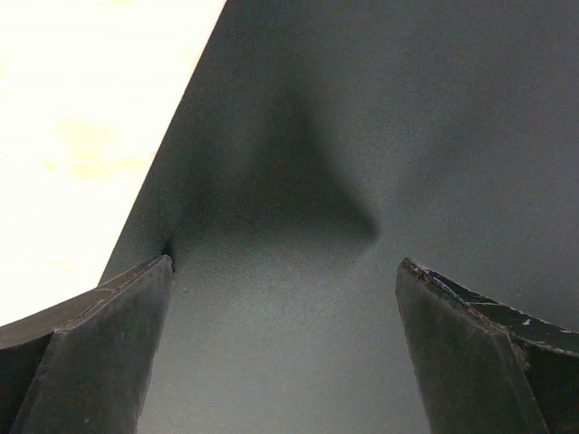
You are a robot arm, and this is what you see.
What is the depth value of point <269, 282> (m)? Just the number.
0.164

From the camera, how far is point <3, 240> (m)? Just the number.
0.136

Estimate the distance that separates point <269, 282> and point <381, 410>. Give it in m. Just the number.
0.102

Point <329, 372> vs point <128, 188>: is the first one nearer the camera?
No

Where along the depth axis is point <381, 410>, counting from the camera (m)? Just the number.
0.205

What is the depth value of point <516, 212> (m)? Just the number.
0.176

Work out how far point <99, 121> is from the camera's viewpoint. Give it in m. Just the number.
0.129

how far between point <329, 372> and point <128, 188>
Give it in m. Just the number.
0.126

